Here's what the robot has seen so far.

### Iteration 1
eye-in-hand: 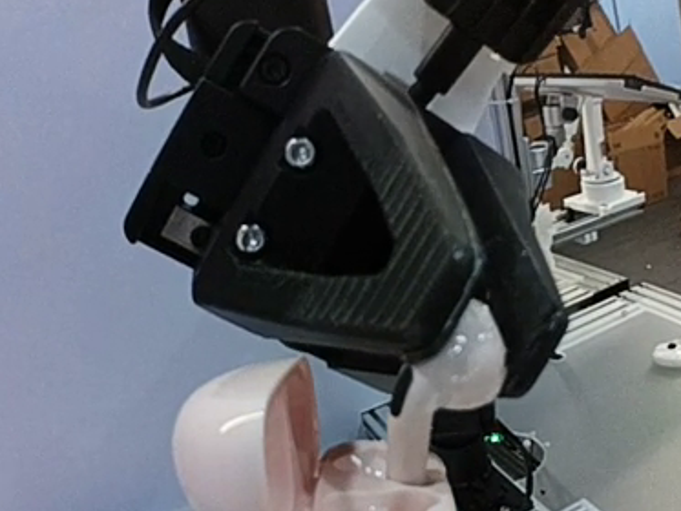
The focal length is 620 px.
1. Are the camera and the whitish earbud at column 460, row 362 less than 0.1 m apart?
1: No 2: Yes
2: Yes
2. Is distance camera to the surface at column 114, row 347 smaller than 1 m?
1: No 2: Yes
2: Yes
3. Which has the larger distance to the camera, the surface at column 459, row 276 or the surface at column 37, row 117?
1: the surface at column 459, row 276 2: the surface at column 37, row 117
2: the surface at column 37, row 117

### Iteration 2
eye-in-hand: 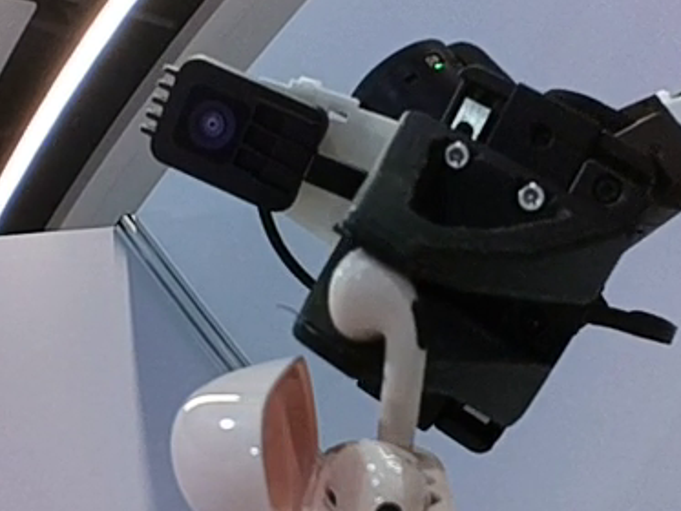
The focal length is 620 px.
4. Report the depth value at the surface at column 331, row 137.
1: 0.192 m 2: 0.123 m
1: 0.192 m

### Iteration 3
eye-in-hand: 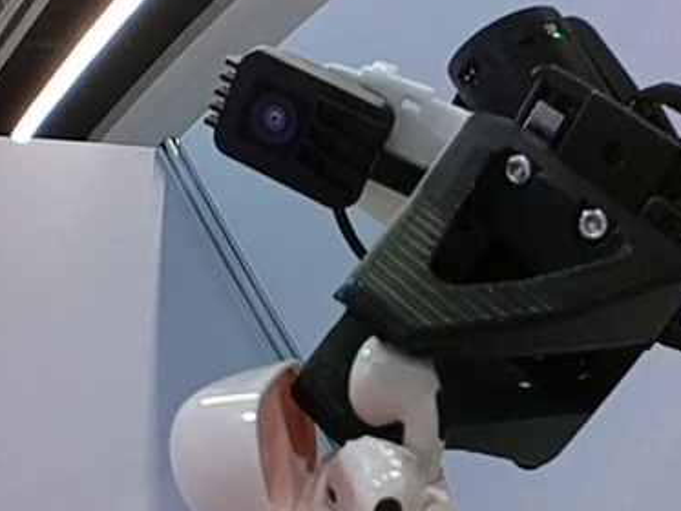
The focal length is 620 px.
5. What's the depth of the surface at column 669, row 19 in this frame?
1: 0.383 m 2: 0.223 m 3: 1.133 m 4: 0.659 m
4: 0.659 m
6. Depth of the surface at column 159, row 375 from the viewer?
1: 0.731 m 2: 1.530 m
1: 0.731 m

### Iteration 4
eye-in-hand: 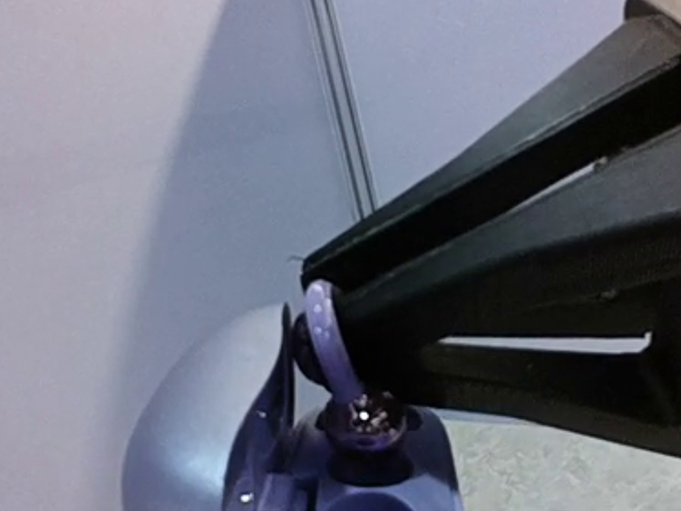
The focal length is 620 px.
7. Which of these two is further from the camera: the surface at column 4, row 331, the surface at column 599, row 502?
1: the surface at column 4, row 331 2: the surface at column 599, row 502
2: the surface at column 599, row 502

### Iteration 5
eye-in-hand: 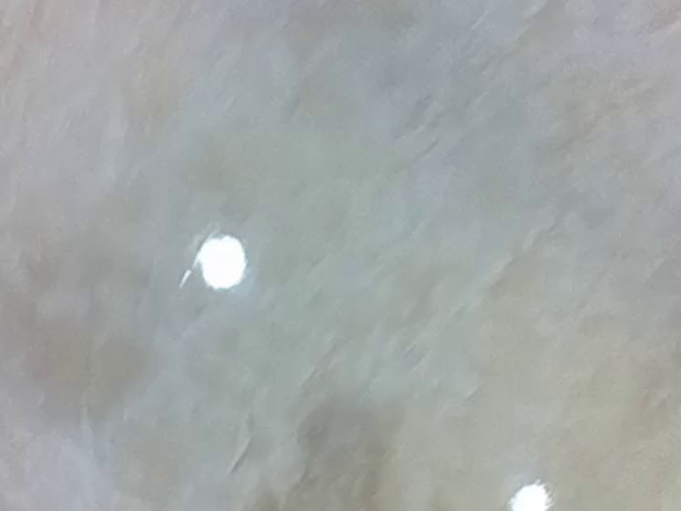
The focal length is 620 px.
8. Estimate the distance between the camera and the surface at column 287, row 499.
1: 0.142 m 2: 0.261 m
2: 0.261 m
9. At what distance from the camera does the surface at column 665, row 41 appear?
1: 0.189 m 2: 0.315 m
2: 0.315 m

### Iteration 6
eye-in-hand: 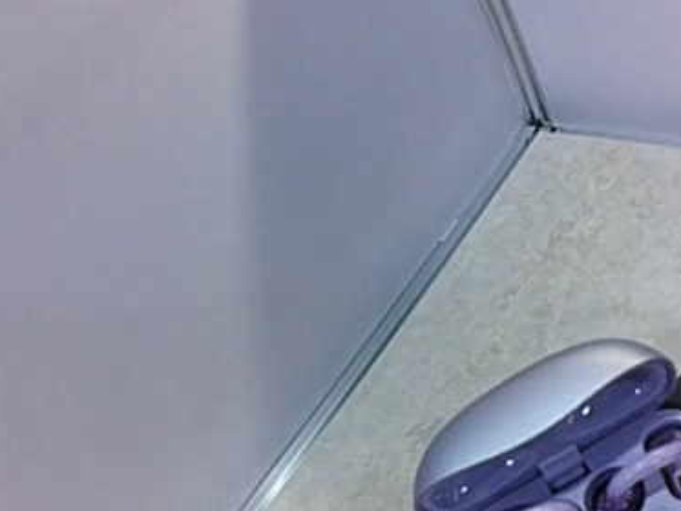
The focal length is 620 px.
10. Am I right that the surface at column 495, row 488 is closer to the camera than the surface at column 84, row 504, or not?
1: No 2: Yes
2: Yes
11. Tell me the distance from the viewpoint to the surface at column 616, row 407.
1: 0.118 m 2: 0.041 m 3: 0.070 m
1: 0.118 m
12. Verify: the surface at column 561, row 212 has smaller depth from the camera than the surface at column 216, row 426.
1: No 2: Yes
1: No
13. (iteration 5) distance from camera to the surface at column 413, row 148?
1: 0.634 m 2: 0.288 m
2: 0.288 m
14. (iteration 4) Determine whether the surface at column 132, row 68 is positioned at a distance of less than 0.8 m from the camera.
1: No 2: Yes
2: Yes
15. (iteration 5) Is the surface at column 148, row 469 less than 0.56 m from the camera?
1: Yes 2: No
1: Yes
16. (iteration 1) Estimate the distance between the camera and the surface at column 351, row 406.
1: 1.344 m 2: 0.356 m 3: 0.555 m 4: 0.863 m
4: 0.863 m
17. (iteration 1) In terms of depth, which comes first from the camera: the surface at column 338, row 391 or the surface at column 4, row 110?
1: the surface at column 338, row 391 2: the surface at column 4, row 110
2: the surface at column 4, row 110
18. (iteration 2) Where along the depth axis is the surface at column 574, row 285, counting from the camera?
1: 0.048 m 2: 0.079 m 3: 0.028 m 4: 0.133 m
4: 0.133 m
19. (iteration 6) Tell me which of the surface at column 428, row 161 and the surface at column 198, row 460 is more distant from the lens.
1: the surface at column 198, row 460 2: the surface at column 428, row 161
2: the surface at column 428, row 161
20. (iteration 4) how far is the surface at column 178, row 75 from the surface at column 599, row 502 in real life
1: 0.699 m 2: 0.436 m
1: 0.699 m
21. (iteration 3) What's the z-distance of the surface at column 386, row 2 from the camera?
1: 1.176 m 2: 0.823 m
2: 0.823 m
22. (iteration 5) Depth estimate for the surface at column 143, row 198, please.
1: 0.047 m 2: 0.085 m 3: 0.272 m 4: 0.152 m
3: 0.272 m
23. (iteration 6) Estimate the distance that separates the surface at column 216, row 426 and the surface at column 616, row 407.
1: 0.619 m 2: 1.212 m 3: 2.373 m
1: 0.619 m
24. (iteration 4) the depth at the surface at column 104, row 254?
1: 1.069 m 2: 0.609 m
2: 0.609 m
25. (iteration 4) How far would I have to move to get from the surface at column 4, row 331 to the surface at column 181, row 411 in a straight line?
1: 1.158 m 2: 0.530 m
2: 0.530 m
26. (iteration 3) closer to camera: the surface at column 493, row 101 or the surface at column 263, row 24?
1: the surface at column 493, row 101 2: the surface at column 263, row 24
1: the surface at column 493, row 101
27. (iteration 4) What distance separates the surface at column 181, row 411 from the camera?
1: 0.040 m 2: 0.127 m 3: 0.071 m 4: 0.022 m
3: 0.071 m
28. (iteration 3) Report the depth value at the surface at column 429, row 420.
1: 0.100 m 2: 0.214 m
1: 0.100 m
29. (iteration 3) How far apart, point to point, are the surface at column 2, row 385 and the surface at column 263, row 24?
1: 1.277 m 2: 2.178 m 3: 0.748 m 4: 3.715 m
2: 2.178 m
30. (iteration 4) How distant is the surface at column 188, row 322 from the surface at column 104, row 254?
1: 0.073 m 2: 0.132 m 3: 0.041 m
2: 0.132 m
